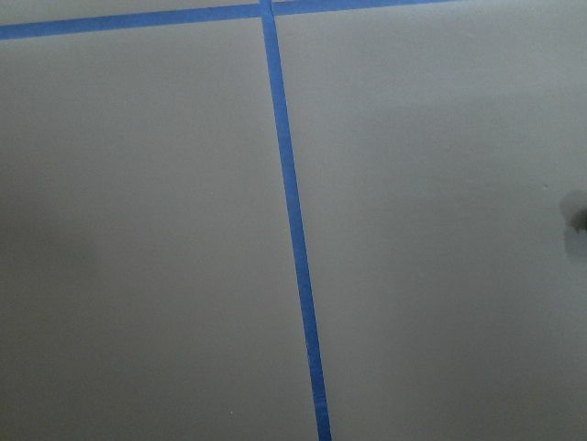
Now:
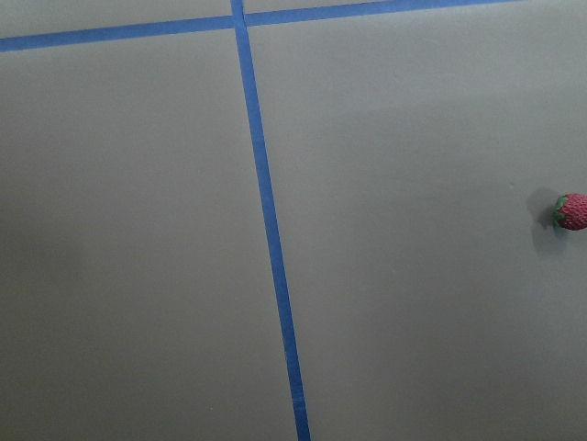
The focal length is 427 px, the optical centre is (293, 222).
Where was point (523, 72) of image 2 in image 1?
[560, 68]
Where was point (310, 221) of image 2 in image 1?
[336, 221]
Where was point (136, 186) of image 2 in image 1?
[156, 181]
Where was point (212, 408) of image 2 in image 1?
[232, 412]
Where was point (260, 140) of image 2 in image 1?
[285, 135]
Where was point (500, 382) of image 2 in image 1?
[527, 390]
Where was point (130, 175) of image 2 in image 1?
[151, 170]
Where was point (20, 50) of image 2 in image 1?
[37, 36]
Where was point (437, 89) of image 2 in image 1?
[470, 85]
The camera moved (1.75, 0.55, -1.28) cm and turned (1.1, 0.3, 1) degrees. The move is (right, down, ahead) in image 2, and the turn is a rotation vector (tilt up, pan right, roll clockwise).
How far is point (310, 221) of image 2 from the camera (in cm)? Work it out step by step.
In image 1: (336, 221)
Lens distortion: small
With the camera's turn undone = (336, 221) rotated by (-1.1, -0.3, -1) degrees = (334, 228)
Shift in x = 334 - 310 = 24 px
Pixels from centre = 334 - 293 = 41 px
Depth = (focal length · move right - pixels from centre · move ahead) / shift = (427 · 1.75 - 41 · (-1.28)) / 24 = (747.25 - (-52.48)) / 24 = 799.73 / 24 = 33.3 cm
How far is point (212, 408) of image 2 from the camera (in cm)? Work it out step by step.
In image 1: (232, 412)
Lens distortion: small
With the camera's turn undone = (232, 412) rotated by (-1.1, -0.3, -1) degrees = (233, 423)
Shift in x = 233 - 212 = 21 px
Pixels from centre = 233 - 293 = -60 px
Depth = (focal length · move right - pixels from centre · move ahead) / shift = (427 · 1.75 - (-60) · (-1.28)) / 21 = (747.25 - 76.8) / 21 = 670.45 / 21 = 31.9 cm
